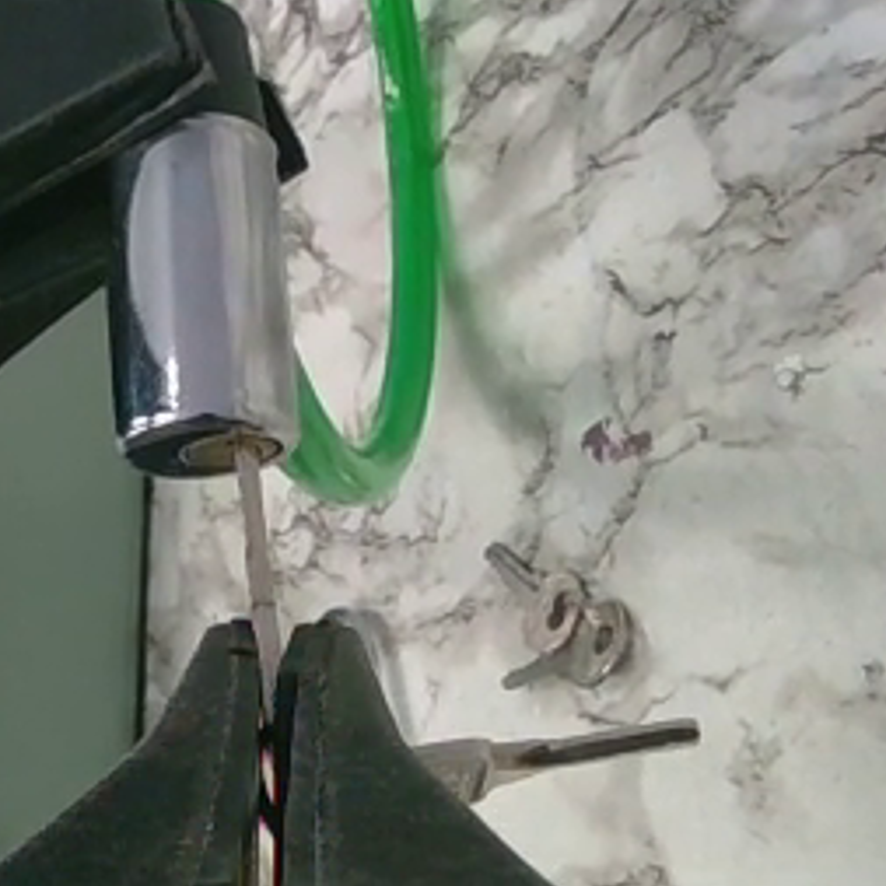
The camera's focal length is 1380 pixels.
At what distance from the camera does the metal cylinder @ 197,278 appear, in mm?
Roughly 159 millimeters from the viewpoint.

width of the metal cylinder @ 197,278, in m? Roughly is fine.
The metal cylinder @ 197,278: about 0.02 meters.

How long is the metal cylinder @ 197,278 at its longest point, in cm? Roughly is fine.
About 4 centimeters, I think.

